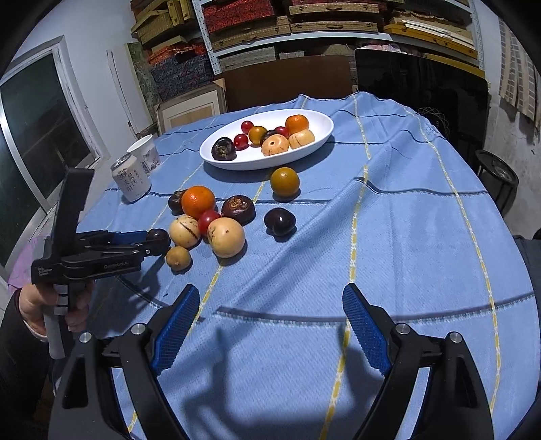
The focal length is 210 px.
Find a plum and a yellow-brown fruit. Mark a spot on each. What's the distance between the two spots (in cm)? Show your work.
Plum: at (158, 239), depth ≈ 23.5 cm
Yellow-brown fruit: at (284, 182), depth ≈ 24.8 cm
Gap in the image plane ≈ 17.2 cm
Depth gap = 24.8 - 23.5 = 1.3 cm
Distance = √(gap in the image plane² + depth gap²) = √(17.2² + 1.3²) = 17.2 cm
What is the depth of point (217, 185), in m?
0.32
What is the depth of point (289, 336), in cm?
15.2
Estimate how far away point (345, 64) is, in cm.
89.4
